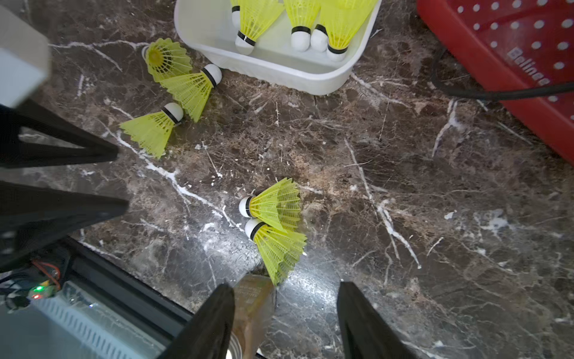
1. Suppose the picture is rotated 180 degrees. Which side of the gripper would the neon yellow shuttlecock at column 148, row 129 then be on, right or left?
Right.
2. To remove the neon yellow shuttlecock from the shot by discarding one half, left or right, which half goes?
Left.
